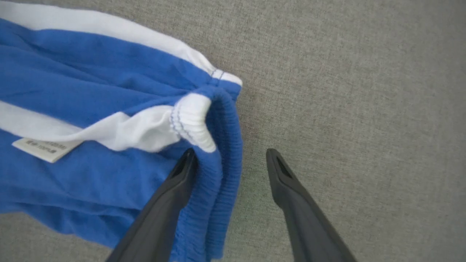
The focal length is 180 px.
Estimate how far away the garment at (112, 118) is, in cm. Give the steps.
Actual span ≈ 13.2 cm
Edge pixels: (86, 239), (134, 23)
Span in pixels = √((134 − 86)² + (239 − 23)²) = 221 px
Depth = focal length × actual span ÷ span in pixels = 180 × 13.2 ÷ 221 = 10.8 cm
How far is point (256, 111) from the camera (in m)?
0.12
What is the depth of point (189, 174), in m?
0.09
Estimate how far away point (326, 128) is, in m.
0.13
